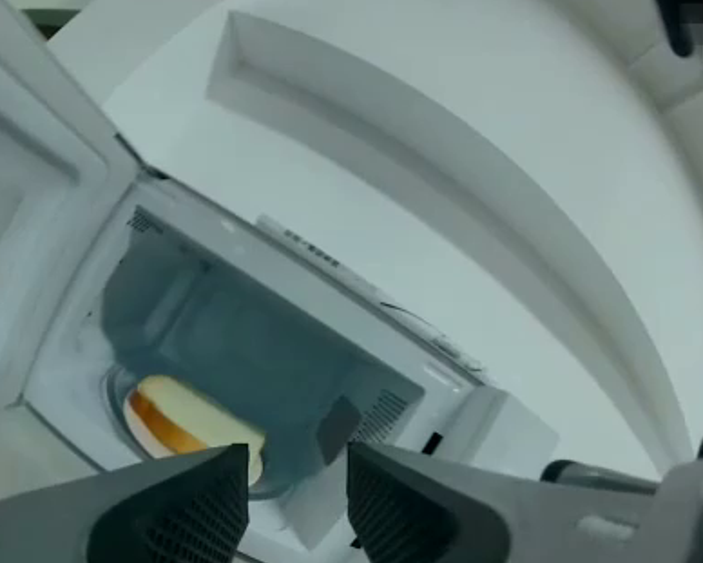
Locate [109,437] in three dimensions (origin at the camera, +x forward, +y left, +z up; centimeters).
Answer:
(14.7, 19.4, -12.4)

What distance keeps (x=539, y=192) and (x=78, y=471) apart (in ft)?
2.789

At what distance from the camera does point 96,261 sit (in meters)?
0.164

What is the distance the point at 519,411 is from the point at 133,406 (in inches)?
12.97

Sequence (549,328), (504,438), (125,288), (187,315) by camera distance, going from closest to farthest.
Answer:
(504,438)
(125,288)
(187,315)
(549,328)

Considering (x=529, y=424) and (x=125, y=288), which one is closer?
(x=529, y=424)

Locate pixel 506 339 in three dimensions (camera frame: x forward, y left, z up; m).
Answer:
(0.658, -0.398, -0.139)

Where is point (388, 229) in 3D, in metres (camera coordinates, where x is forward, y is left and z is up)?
(0.618, -0.084, 0.118)

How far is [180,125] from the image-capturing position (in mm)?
530

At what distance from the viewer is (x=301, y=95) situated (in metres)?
0.625

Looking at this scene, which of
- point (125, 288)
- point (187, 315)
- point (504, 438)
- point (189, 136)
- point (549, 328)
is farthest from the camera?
point (549, 328)

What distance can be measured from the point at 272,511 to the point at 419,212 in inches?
24.77

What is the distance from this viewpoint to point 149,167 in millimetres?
179

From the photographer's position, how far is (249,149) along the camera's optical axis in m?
0.571

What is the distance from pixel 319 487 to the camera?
0.217m

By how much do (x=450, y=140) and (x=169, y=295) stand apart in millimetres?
639

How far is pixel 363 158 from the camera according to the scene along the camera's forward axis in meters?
0.633

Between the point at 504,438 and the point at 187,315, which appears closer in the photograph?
the point at 504,438

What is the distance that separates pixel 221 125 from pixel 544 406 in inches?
44.01

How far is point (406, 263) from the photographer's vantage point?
61.6 centimetres

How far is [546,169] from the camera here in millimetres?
567

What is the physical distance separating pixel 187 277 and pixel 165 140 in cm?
38.6

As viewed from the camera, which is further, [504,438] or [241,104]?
[241,104]
